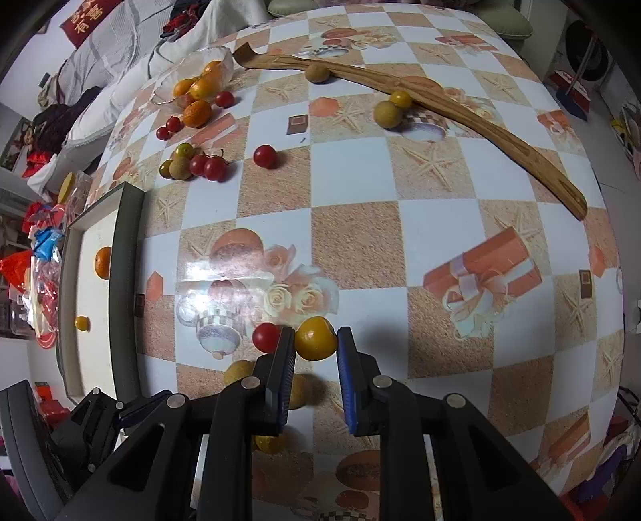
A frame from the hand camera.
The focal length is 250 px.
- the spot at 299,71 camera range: 0.223 metres
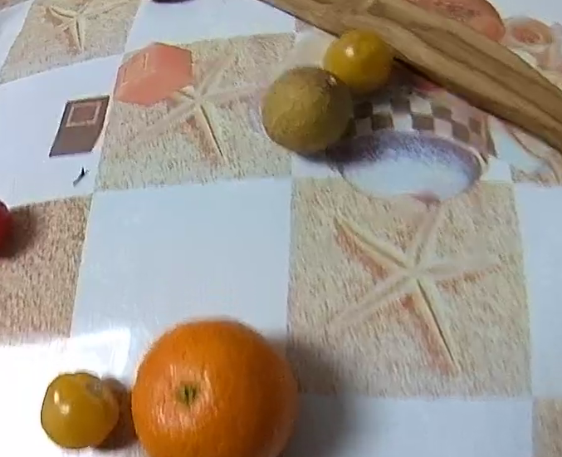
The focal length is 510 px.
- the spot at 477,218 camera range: 0.140 metres
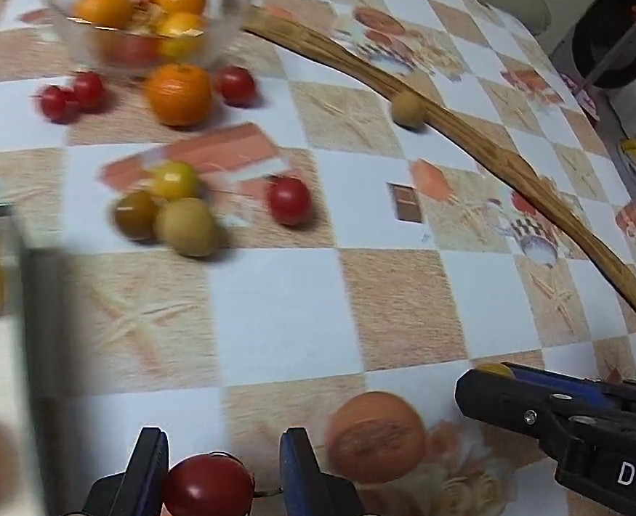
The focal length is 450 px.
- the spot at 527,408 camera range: 0.137 metres
